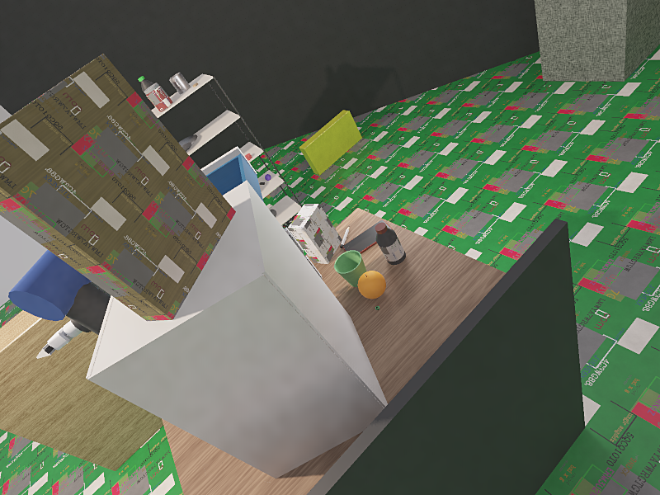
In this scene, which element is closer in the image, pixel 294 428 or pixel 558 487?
pixel 294 428

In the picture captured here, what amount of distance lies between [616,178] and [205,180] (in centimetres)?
192.8

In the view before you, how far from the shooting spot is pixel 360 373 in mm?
688

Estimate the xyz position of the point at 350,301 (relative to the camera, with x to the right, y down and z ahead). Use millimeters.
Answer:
(54, 145, 1010)

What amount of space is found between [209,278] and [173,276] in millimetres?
46

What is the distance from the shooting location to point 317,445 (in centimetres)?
74.2

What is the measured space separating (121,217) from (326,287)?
0.498 metres

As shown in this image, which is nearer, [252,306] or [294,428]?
[252,306]

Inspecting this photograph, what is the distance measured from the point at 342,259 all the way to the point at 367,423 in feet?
1.422

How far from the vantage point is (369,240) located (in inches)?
44.46

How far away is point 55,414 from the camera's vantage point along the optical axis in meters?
1.668

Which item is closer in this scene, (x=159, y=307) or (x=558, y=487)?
(x=159, y=307)

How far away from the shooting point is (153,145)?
0.502 metres

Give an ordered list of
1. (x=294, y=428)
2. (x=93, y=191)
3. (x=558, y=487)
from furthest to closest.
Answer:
(x=558, y=487)
(x=294, y=428)
(x=93, y=191)

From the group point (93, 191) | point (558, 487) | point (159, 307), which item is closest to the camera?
point (93, 191)

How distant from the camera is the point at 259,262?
49.2cm

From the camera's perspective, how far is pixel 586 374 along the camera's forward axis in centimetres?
127.4

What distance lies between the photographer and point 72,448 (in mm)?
1763

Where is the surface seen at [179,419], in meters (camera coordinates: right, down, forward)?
(-0.235, 0.269, 0.587)

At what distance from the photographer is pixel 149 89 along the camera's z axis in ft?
5.787

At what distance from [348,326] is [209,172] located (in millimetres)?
480

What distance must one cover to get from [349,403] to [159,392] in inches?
12.78

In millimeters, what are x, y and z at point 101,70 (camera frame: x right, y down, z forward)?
(-275, -213, 453)
